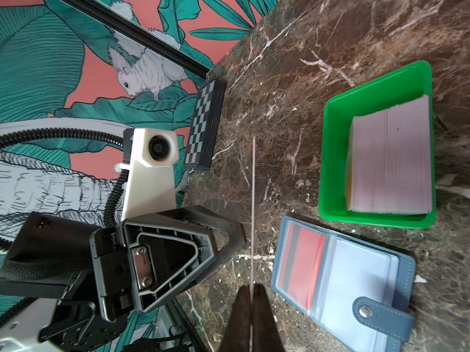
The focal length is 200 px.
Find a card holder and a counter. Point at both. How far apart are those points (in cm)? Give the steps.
Card holder: at (363, 274), depth: about 20.2 cm
Counter: at (274, 91), depth: about 38.9 cm
Difference across the image: about 26.2 cm
Depth difference = 38.9 - 20.2 = 18.7 cm
Total distance = sqrt(difference across the image^2 + depth difference^2) = sqrt(26.2^2 + 18.7^2) = 32.2 cm
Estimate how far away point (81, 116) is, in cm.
55.9
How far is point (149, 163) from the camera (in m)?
0.157
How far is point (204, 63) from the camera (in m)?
0.709
